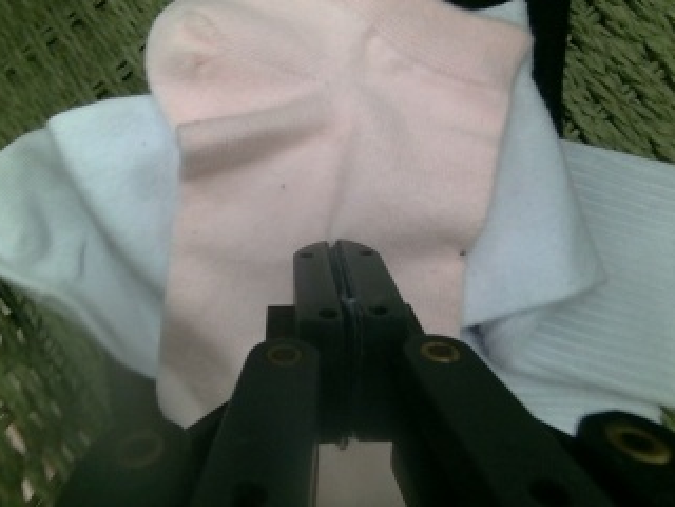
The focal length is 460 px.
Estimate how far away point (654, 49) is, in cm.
14.3
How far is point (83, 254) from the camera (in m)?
0.144
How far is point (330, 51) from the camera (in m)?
0.121
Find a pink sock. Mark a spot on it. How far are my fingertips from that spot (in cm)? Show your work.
Where the fingertips would meet: at (328, 279), depth ≈ 11.2 cm
Pink sock: at (334, 100), depth ≈ 12.2 cm
Ahead = object depth - fingertip depth = 12.2 - 11.2 = 1.0 cm
Right of the fingertips ≈ 0.2 cm
Down from the fingertips ≈ -4.7 cm
Total distance = √(ahead² + right² + down²) = √(1.0² + 0.2² + (-4.7)²) = 4.8 cm
